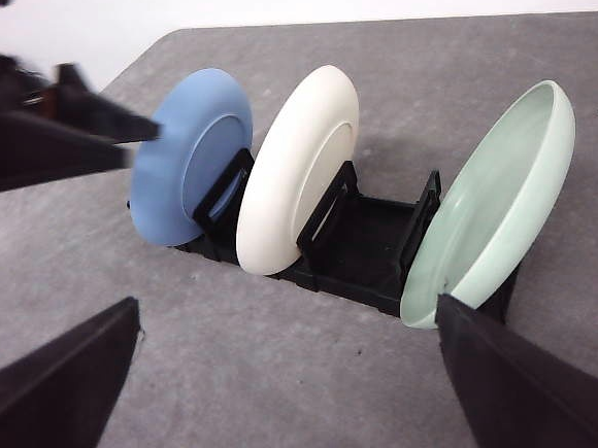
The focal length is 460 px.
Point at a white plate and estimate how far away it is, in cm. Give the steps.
Position in the image: (312, 134)
Endpoints: (244, 268), (346, 76)
Span in the image = sqrt((346 - 244)^2 + (268 - 76)^2) = 217 px
True span: about 18.2 cm
Depth = focal length * true span / span in the image = 460 * 18.2 / 217 = 38.6 cm
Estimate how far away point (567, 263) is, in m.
0.391
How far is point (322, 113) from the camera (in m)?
0.363
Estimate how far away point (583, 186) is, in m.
0.433
